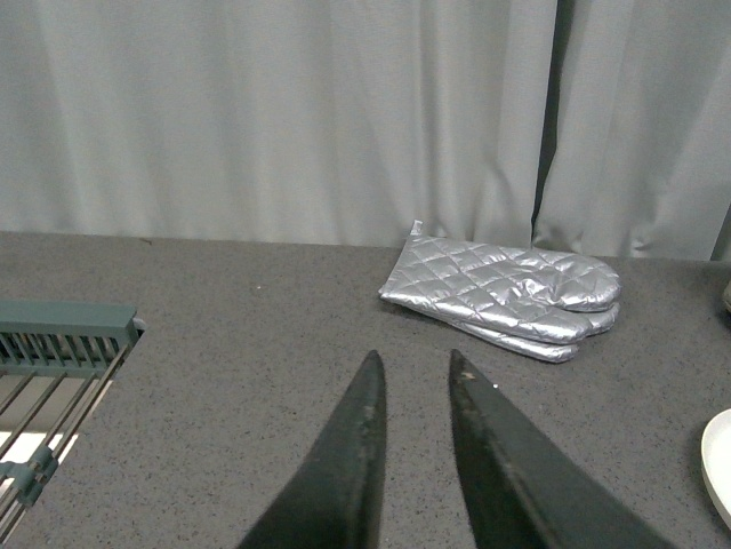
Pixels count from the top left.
Should the end effector go left or right so it's aligned with the plate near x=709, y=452? Answer in a sentence. -> To bring the tool in line with the plate, nudge it right.
How much further along its pointing direction must the tool tip go to reach the level of the plate? (Unit: cm) Answer in a sentence. -> Moving straight along its axis, the tool tip reaches the level of the plate after 17.6 cm.
Teleop question: on the wrist feed, do I drive up or down to aim at the plate? Answer in a sentence. -> Judging by the wrist camera, the tool tip reaches alignment with the plate by moving down.
